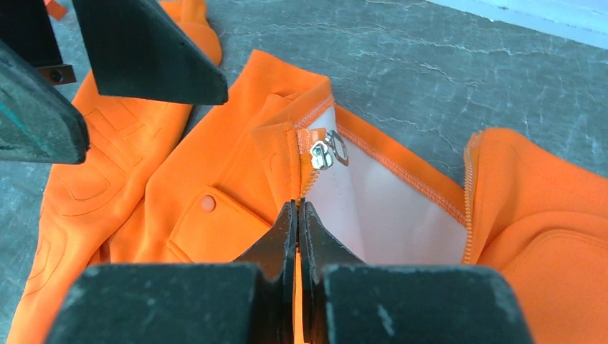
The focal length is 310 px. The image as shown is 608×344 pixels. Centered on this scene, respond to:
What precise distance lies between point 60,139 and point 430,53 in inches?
11.06

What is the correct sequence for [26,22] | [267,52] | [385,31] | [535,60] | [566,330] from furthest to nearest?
1. [267,52]
2. [385,31]
3. [535,60]
4. [566,330]
5. [26,22]

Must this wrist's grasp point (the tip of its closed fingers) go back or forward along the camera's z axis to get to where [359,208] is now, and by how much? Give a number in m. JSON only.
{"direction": "forward", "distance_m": 0.099}

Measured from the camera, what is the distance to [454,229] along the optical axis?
0.218 m

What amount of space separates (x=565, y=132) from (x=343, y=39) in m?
0.203

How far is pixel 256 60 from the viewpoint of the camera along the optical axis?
1.020ft

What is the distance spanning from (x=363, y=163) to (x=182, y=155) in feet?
0.576

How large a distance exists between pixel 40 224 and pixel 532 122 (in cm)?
45.6

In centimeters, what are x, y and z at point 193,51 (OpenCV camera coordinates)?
(-4.9, -5.4, 13.8)

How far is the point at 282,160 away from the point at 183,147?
0.185 meters

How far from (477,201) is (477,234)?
2.2 centimetres

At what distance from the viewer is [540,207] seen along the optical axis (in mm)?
204

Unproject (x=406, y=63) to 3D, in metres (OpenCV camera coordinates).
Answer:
(0.094, -0.099, 0.279)

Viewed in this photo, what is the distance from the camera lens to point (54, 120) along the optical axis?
0.076m

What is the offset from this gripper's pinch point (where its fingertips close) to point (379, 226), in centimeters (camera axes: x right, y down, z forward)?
(6.1, 2.4, 8.9)

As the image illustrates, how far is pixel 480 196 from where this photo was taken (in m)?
0.203

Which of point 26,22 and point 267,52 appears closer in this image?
point 26,22

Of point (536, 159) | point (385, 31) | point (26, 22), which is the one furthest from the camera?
point (385, 31)

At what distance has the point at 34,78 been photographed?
0.248ft

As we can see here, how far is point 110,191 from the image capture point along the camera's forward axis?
1.032 feet

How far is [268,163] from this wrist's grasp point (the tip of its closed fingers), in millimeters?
30

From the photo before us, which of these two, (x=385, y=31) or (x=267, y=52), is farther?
(x=267, y=52)

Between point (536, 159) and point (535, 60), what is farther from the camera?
point (535, 60)

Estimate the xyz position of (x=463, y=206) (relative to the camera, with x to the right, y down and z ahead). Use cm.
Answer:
(11.4, 2.3, 21.8)

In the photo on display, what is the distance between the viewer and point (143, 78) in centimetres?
15.1

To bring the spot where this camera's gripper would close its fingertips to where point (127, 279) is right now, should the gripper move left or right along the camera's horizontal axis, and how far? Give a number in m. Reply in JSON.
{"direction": "left", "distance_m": 0.018}

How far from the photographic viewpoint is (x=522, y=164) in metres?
0.211
